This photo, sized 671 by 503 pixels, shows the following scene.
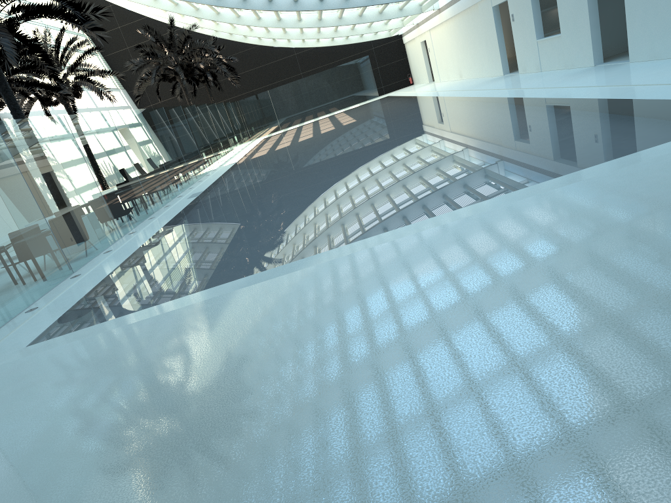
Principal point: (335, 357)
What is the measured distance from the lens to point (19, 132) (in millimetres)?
9815

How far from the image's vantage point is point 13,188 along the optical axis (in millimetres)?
9134

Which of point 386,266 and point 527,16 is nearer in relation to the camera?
point 386,266

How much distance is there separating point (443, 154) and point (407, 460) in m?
8.25

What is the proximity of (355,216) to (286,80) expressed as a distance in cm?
3651

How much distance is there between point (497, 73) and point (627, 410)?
22.6 meters

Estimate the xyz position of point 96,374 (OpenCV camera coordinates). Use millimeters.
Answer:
(-1994, 144, 4770)

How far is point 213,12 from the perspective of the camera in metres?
26.7

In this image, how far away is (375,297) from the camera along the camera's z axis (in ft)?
14.3

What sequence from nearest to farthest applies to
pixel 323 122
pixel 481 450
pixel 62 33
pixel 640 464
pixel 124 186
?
pixel 640 464
pixel 481 450
pixel 124 186
pixel 62 33
pixel 323 122

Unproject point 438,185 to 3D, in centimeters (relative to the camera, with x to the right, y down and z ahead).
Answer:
(136, -229, 755)

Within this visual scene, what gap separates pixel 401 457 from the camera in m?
2.49

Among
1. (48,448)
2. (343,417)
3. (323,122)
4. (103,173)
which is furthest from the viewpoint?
(323,122)

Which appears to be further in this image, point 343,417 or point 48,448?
point 48,448

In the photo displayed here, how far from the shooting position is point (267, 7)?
2145 centimetres

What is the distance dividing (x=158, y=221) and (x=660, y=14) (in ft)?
37.3

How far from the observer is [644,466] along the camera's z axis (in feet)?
6.59

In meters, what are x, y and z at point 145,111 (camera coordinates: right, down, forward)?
(-5.77, -7.46, 17.30)

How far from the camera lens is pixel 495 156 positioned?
8.08m

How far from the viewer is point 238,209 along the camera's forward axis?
11406 millimetres

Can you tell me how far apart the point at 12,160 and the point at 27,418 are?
686cm

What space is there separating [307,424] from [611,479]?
1.48m

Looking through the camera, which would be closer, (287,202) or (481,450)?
(481,450)
